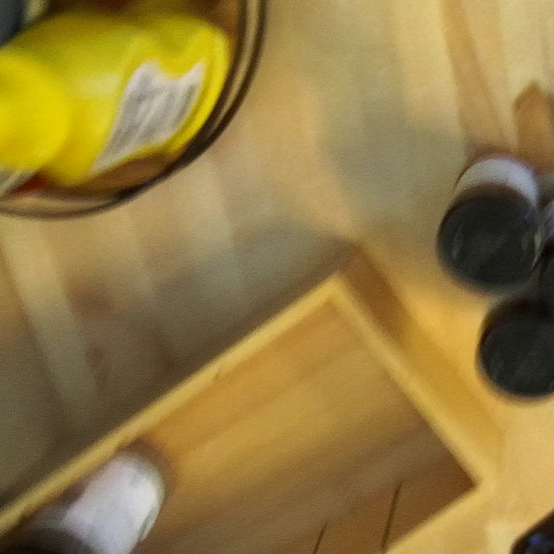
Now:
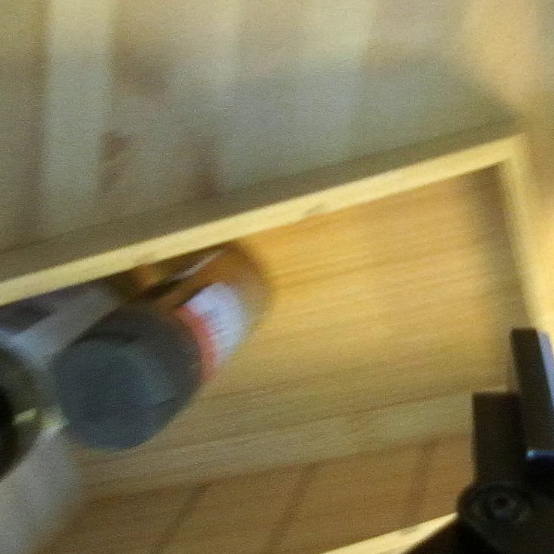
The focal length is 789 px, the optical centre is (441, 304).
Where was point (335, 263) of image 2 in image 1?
[273, 385]
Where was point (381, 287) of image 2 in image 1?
[311, 390]
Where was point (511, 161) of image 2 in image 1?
[336, 293]
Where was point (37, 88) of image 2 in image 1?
[31, 336]
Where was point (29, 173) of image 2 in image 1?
[49, 393]
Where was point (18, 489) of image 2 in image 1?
out of view
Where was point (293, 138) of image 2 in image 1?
[211, 309]
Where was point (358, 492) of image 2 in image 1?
[346, 541]
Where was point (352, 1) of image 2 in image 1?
[211, 207]
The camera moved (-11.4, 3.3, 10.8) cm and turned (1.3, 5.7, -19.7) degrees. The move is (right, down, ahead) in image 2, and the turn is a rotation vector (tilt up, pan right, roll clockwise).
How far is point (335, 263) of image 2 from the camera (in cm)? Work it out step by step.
Same point in image 1: (273, 385)
Lens distortion: small
With the camera's turn undone = (273, 385) rotated by (-1.3, -5.7, 19.7) degrees = (169, 328)
Disparity in x = 169 − 335 = -166 px
Pixels from centre = 169 − 441 = -272 px
Depth = (focal length × move right − pixels from centre × move ahead) / disparity = (789 × (-11.4) − (-272) × 10.8) / (-166) = (-8994.6 − (-2937.6)) / (-166) = -6057 / (-166) = 36.5 cm
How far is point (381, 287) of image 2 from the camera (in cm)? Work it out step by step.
Same point in image 1: (311, 390)
Lens distortion: small
With the camera's turn undone = (311, 390) rotated by (-1.3, -5.7, 19.7) degrees = (205, 346)
Disparity in x = 205 − 381 = -176 px
Pixels from centre = 205 − 441 = -236 px
Depth = (focal length × move right − pixels from centre × move ahead) / disparity = (789 × (-11.4) − (-236) × 10.8) / (-176) = (-8994.6 − (-2548.8)) / (-176) = -6445.8 / (-176) = 36.6 cm
